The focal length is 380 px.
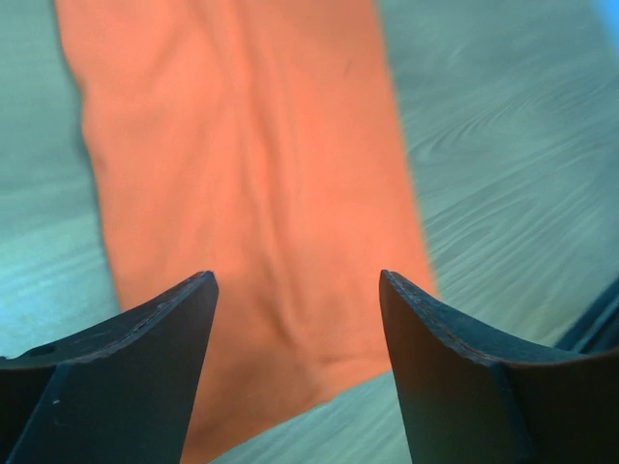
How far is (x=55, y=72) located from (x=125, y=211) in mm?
79

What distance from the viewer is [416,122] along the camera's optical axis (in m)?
0.310

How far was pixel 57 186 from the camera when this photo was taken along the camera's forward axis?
17.7cm

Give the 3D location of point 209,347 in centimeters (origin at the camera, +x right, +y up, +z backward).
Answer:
(-5.2, -5.5, -18.9)

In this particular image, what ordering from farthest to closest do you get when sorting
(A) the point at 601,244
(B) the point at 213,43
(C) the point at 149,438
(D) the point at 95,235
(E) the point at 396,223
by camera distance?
(A) the point at 601,244, (E) the point at 396,223, (B) the point at 213,43, (D) the point at 95,235, (C) the point at 149,438

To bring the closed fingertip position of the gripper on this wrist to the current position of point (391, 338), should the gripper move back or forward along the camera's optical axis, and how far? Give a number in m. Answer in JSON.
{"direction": "back", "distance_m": 0.021}

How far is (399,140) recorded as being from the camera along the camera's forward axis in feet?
0.963

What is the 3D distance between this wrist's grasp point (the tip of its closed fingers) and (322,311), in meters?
0.079

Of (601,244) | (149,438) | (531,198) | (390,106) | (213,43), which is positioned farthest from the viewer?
(601,244)

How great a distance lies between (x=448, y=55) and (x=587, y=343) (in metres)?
0.299

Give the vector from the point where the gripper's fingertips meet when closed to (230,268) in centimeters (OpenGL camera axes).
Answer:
(-3.8, 0.0, -5.5)

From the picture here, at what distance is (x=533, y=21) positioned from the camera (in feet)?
1.512

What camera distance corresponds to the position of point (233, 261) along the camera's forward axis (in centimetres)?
20.6

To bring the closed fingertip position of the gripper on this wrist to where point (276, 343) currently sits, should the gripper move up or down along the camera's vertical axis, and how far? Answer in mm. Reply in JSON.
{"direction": "down", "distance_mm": 41}

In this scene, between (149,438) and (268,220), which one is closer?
(149,438)

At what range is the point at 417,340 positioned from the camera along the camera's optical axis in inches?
3.84

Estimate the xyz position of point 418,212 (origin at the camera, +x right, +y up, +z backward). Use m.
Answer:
(0.080, 0.019, -0.285)

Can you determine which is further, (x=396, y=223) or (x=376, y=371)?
(x=396, y=223)

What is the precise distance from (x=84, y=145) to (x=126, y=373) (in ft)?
0.496

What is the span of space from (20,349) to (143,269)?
5.7 cm

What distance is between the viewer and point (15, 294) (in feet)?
0.523

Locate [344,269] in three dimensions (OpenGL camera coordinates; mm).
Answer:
(20, -20, -238)

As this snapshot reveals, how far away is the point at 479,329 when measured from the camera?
87 mm

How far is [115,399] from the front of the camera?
0.074 meters

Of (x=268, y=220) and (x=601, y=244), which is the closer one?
(x=268, y=220)

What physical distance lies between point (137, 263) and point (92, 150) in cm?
6.1

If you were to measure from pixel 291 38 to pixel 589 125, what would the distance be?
410 millimetres
